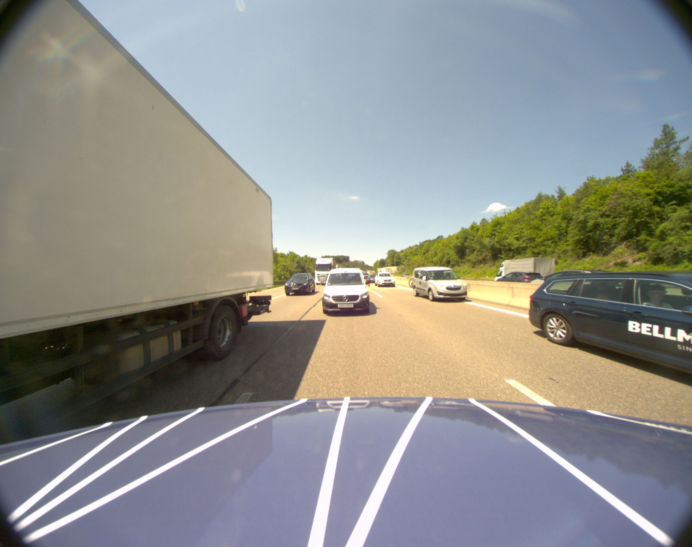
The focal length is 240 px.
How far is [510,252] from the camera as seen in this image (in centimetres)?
5324

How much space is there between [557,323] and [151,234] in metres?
6.93

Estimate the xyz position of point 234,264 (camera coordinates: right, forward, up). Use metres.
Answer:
(-2.31, 4.96, 0.24)

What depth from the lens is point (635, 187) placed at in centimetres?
3184

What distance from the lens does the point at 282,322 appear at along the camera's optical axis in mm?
8531

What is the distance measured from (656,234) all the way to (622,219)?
7402 millimetres

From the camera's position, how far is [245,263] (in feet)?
18.2

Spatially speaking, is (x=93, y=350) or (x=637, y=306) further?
(x=637, y=306)

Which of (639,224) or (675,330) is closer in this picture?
(675,330)

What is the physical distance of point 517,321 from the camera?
7.80 metres

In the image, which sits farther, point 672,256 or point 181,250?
point 672,256

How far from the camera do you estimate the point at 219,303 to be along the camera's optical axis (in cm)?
445

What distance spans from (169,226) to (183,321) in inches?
53.3

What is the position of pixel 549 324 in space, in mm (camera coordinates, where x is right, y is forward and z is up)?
(4103, 4936, -973)

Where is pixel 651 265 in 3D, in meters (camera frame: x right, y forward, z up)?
(34.21, 27.31, 1.15)

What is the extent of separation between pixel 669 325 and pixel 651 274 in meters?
37.2

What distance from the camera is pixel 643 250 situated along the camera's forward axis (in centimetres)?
3053

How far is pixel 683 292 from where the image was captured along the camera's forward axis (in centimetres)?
322

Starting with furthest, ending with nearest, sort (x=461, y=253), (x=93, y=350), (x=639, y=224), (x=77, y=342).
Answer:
(x=461, y=253)
(x=639, y=224)
(x=93, y=350)
(x=77, y=342)

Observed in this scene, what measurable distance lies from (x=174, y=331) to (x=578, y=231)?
5124cm

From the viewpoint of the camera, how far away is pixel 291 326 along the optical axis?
25.9ft

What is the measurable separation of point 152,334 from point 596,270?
47502 mm

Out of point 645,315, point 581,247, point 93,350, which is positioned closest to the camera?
point 93,350
